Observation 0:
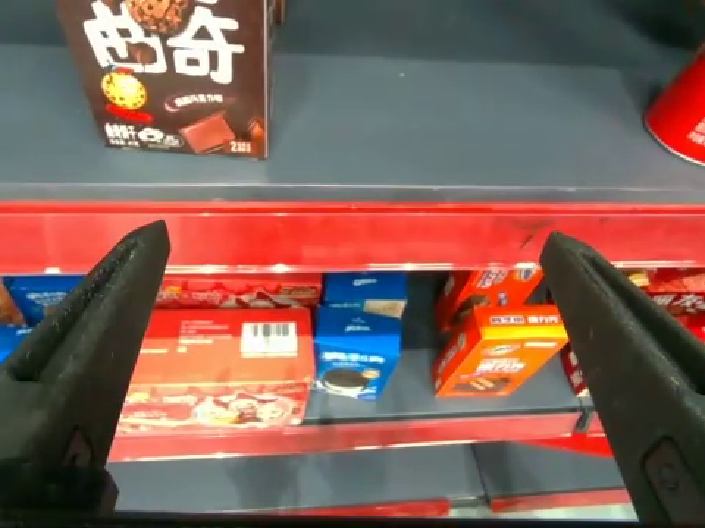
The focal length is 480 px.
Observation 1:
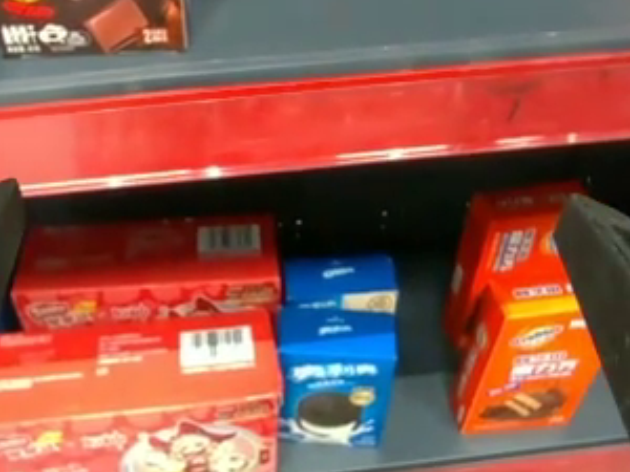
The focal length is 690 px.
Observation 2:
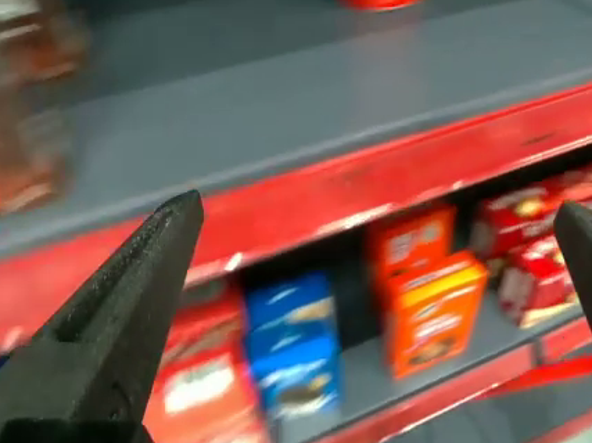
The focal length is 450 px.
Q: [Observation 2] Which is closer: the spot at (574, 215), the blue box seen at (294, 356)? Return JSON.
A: {"answer": "spot at (574, 215)"}
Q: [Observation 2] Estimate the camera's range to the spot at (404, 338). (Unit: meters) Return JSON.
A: {"answer_m": 0.525}
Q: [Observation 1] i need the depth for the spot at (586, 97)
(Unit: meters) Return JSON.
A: {"answer_m": 0.343}
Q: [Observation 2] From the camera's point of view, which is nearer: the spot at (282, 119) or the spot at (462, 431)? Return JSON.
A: {"answer": "spot at (282, 119)"}
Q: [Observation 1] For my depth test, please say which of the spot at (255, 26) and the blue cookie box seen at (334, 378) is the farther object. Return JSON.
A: {"answer": "blue cookie box seen at (334, 378)"}
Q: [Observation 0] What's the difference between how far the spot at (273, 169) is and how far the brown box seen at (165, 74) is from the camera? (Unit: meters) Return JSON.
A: {"answer_m": 0.045}
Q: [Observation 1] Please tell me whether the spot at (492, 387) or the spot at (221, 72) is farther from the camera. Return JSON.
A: {"answer": "spot at (492, 387)"}
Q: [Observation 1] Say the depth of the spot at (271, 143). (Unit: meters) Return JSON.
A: {"answer_m": 0.320}
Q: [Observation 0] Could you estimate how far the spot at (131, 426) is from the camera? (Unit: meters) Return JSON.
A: {"answer_m": 0.532}
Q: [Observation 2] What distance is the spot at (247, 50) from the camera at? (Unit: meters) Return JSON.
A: {"answer_m": 0.370}
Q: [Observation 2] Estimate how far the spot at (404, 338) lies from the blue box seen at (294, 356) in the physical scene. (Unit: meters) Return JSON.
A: {"answer_m": 0.130}
